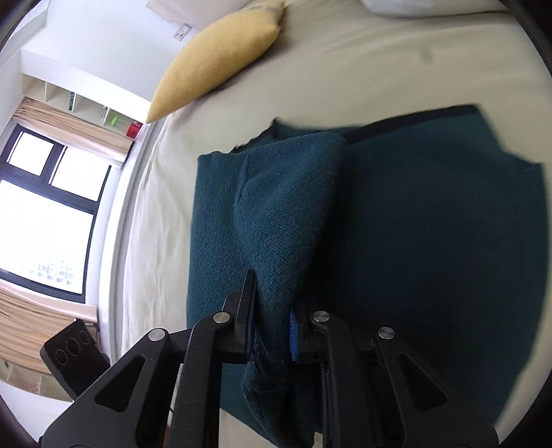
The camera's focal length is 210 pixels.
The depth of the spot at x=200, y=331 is 62 mm.
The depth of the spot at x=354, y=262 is 119 mm.
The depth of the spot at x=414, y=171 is 111 mm.
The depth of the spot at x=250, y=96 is 311 mm.
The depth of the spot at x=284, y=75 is 269 mm.
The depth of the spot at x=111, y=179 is 1967 mm.
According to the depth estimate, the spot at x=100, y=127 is 1615 mm from the camera.
